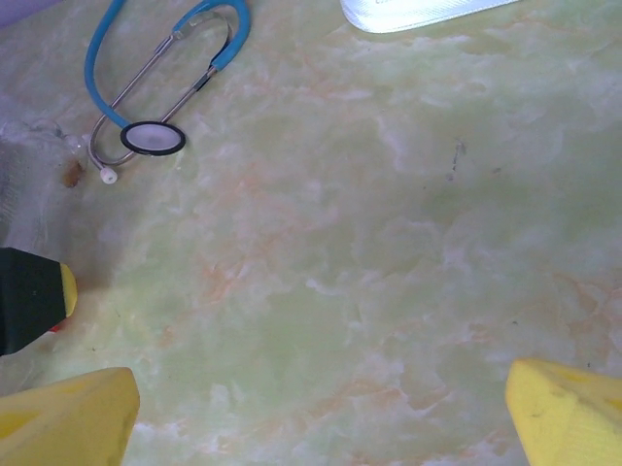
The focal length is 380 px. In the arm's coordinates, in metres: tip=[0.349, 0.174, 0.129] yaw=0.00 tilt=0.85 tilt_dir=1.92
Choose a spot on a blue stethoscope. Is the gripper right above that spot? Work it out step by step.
Blue stethoscope: pixel (154, 139)
Going straight down, the gripper lands at: (402, 375)
Error right in the picture ≈ -0.165 m
Error up in the picture ≈ 0.170 m
Picture right, in the arm's axes = (cos(yaw), sin(yaw)) = (cos(0.00), sin(0.00)) = (1.000, 0.000)
Picture up, in the arm's axes = (-sin(yaw), cos(yaw)) = (0.000, 1.000)
Move = error right × picture right + error up × picture up = -0.165 × (1.000, 0.000) + 0.170 × (0.000, 1.000) = (-0.165, 0.170) m
Target = tip + move = (0.349, 0.174) + (-0.165, 0.170) = (0.184, 0.344) m
Length of the move = √((-0.165)² + 0.170²) = 0.237 m
Lined up (within 0.02 m)? 0.237 ≥ 0.02, so no
